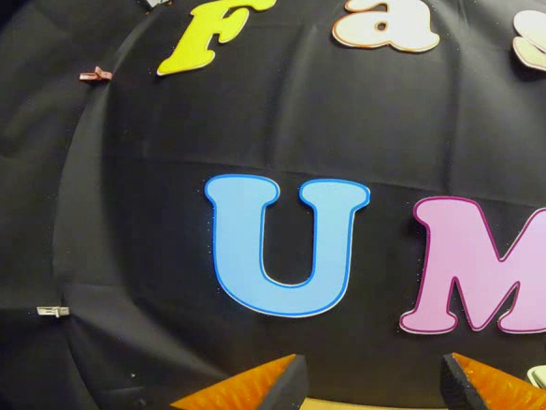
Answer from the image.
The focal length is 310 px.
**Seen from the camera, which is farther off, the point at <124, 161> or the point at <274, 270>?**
The point at <124, 161>, I'd say.

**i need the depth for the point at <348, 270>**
Close to 0.514 metres.

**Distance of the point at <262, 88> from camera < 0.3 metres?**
no

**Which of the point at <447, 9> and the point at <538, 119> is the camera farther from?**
Farther: the point at <447, 9>

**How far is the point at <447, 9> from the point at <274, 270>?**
Around 0.765 metres, point to point.

